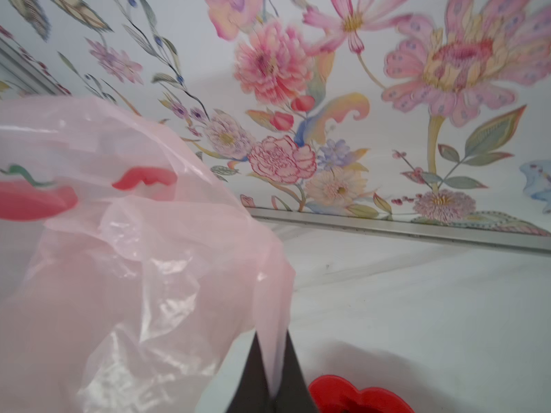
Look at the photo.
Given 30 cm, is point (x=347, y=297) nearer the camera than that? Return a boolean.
False

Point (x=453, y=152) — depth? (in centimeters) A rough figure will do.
It's about 34 cm away.

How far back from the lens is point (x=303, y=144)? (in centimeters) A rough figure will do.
Somewhere near 42 cm.

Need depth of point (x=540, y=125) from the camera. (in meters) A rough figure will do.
0.27 m or so.

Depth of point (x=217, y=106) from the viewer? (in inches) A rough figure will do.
16 in, roughly.

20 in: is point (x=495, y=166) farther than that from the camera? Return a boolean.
False

